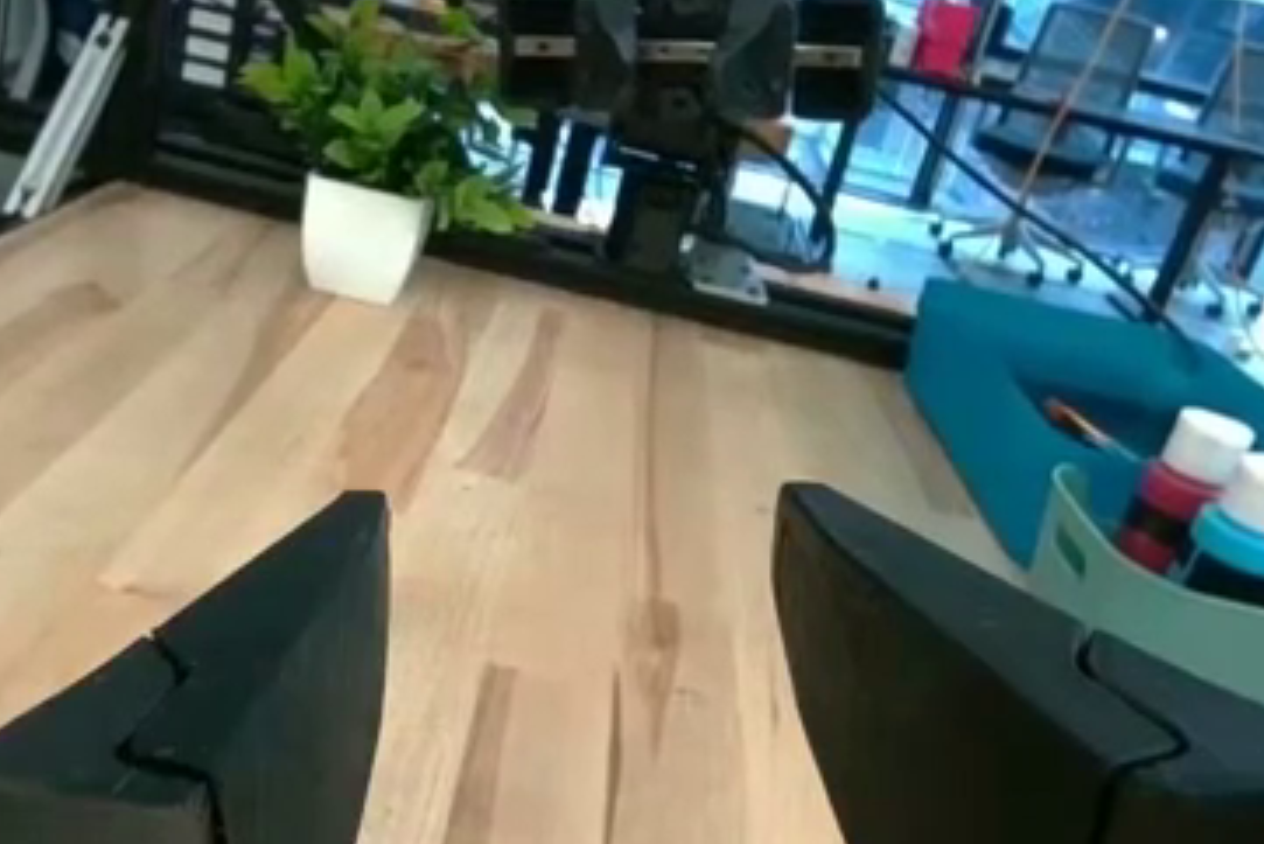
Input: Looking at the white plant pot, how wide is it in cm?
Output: 7
